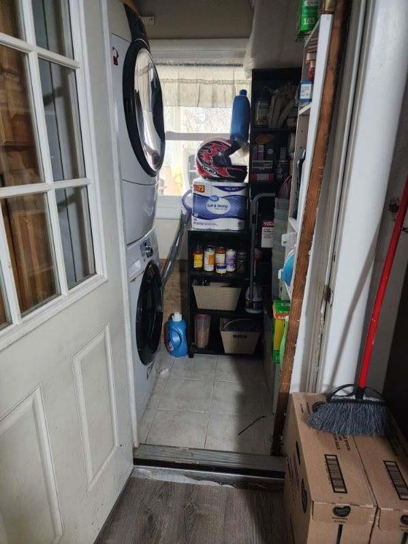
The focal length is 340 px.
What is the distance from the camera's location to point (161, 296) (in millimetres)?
2074

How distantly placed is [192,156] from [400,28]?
1.81m

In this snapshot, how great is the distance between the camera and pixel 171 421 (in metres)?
1.83

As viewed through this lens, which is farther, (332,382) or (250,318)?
(250,318)

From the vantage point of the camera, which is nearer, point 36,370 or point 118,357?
point 36,370

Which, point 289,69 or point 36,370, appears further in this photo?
point 289,69

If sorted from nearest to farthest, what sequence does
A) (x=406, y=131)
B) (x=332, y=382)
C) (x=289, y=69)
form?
(x=406, y=131) → (x=332, y=382) → (x=289, y=69)

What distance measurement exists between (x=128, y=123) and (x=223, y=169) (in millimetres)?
871

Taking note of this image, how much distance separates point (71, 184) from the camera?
3.29ft

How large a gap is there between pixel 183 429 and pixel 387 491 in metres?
1.09

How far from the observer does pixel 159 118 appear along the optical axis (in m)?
1.85

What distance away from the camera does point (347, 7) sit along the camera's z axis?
0.98m

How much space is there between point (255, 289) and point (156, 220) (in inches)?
35.6

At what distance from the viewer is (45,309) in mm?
898

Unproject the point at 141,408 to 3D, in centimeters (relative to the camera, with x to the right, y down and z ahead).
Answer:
(-33, 73, 179)

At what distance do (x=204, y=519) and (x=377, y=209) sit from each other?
1338mm

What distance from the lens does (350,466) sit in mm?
971

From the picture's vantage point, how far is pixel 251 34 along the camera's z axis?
1.93m

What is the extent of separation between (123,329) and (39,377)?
533 millimetres

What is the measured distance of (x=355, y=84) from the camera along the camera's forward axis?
95 cm

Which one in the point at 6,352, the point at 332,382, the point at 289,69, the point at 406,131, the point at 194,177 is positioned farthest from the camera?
the point at 194,177

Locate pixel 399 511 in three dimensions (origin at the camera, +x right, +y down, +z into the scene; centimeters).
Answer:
(50, 61, 86)

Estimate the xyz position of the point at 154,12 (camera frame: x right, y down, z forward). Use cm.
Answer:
(-32, -167, 216)
